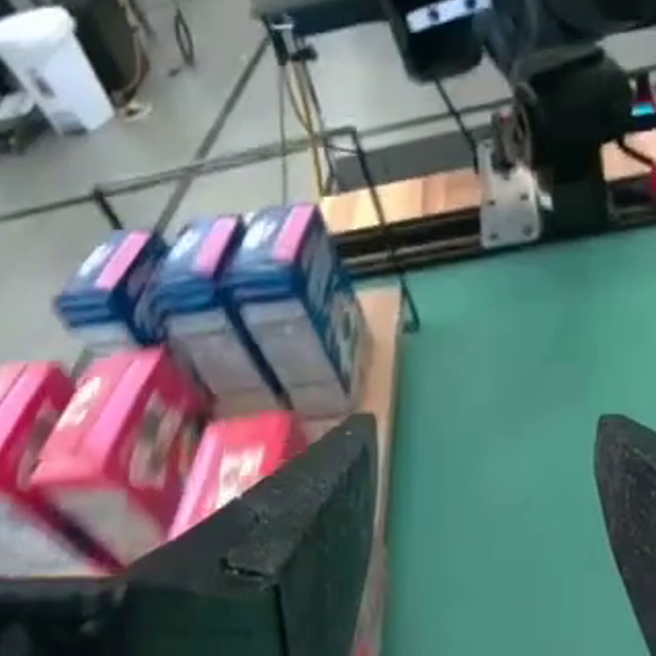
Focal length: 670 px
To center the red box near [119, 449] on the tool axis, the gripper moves 14.7 centimetres left and 9.5 centimetres down.
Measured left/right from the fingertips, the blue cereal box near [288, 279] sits 8.6 centimetres left.
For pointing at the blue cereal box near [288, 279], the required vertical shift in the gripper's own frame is down.
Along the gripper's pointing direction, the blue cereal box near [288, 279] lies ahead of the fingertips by 24.8 centimetres.
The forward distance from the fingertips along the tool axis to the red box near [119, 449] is 15.8 centimetres.
